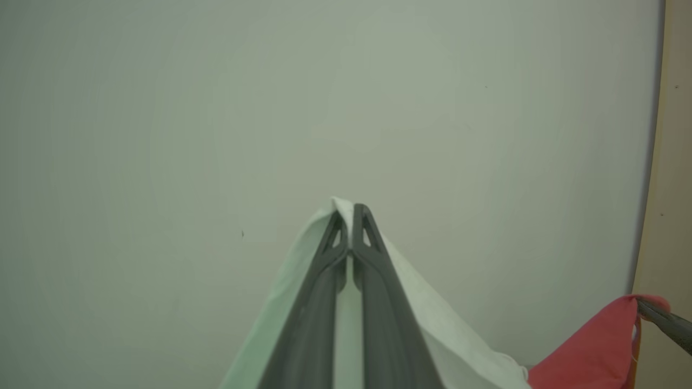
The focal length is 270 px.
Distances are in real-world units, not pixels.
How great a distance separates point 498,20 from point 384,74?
34.5 centimetres

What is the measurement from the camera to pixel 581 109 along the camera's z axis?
0.709m

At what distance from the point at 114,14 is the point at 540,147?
2.911ft

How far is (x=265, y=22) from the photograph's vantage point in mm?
407

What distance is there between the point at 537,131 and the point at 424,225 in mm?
403

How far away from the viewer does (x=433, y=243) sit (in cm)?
57.8

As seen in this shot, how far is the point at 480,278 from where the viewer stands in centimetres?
63.1

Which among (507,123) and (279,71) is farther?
(507,123)

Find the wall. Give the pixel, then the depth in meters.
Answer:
(215,108), 0.398 meters

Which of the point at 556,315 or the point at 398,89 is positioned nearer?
the point at 398,89

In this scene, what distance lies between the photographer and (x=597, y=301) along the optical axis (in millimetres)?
805

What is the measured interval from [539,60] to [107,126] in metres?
0.910

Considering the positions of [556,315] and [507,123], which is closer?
[507,123]

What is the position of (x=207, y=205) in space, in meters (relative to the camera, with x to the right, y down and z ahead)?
(-0.219, -0.002, 0.412)

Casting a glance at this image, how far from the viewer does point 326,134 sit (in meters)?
0.468

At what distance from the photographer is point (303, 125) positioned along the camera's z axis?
0.450 meters

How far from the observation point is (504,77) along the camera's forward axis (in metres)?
0.605

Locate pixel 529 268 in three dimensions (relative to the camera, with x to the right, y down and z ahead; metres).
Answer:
(0.486, 0.164, 0.681)
